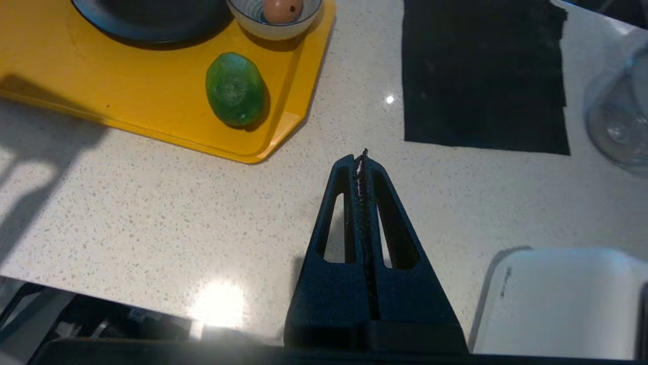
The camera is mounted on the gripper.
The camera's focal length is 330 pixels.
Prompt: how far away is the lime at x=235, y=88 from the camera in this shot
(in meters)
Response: Relative to the camera, the lime at x=235, y=88 sits at a depth of 0.334 meters.

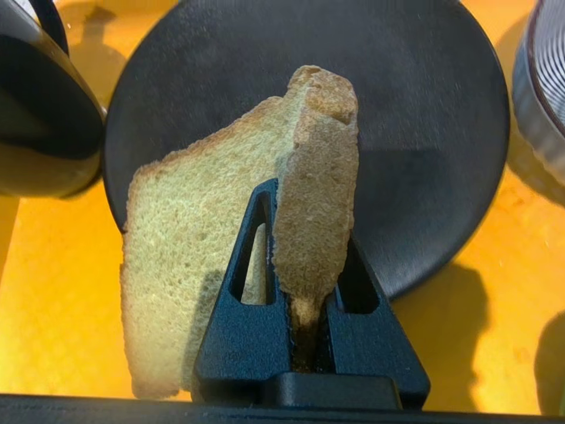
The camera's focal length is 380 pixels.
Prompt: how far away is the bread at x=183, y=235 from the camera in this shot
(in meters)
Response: Relative to the camera, the bread at x=183, y=235 sits at a depth of 0.134 meters.

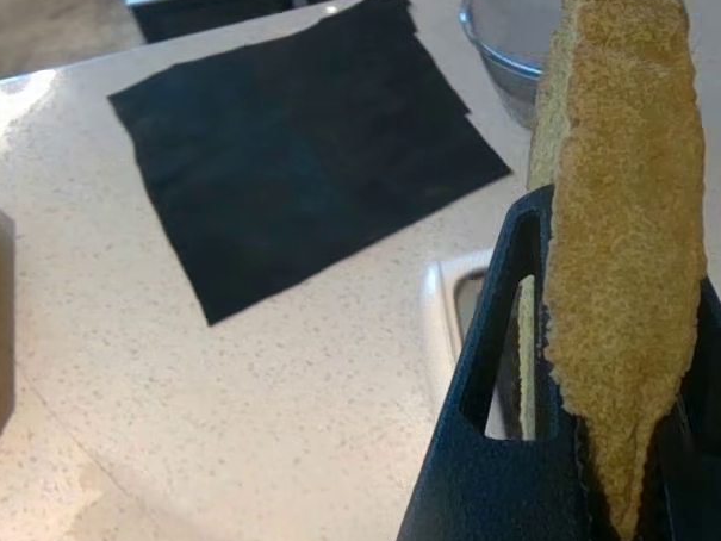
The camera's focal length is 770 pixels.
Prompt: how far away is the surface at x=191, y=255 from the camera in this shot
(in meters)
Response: Relative to the camera, the surface at x=191, y=255 sits at a depth of 0.589 meters.

